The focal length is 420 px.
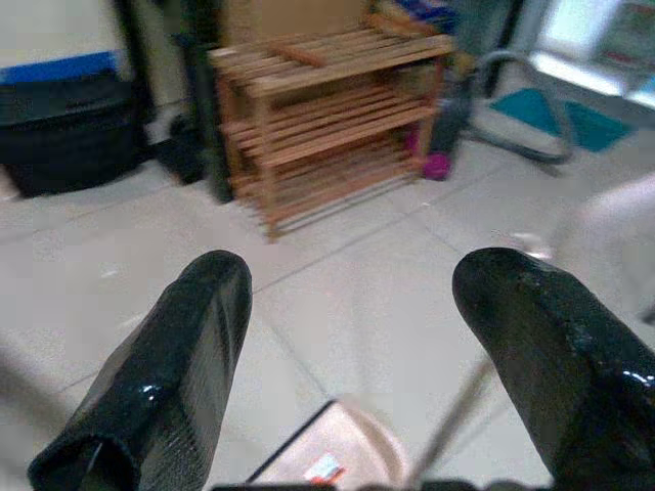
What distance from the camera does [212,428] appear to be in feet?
0.249

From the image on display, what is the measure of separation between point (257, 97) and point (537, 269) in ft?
2.812

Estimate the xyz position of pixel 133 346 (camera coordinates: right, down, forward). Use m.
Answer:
(-0.030, 0.016, 0.065)

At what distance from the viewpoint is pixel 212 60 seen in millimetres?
962

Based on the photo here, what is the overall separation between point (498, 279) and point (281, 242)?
1056 mm

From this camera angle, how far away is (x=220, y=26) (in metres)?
0.969

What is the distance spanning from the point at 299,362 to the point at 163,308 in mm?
856

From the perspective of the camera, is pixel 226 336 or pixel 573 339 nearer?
pixel 573 339

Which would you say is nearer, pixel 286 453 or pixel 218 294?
pixel 218 294

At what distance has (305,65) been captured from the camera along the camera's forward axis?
2.988 ft

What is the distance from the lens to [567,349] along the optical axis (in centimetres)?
6.4

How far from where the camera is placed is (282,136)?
3.420 feet

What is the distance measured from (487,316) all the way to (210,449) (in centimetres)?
6.3

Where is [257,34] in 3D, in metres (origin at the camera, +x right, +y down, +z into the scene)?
(-0.174, -0.518, 1.023)

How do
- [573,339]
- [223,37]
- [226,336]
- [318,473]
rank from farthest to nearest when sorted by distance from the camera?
[223,37], [318,473], [226,336], [573,339]

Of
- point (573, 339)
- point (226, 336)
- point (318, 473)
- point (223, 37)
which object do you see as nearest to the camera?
point (573, 339)

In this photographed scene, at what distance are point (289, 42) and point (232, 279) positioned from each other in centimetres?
107.2

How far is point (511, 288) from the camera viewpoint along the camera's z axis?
8.1 cm

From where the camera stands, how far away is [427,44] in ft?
3.345

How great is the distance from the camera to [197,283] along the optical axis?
8.0cm

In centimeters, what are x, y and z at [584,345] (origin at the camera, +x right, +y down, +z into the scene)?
(3.9, 1.5, 6.2)

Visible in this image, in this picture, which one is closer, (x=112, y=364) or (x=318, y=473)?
(x=112, y=364)

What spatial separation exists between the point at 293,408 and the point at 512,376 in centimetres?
81.0
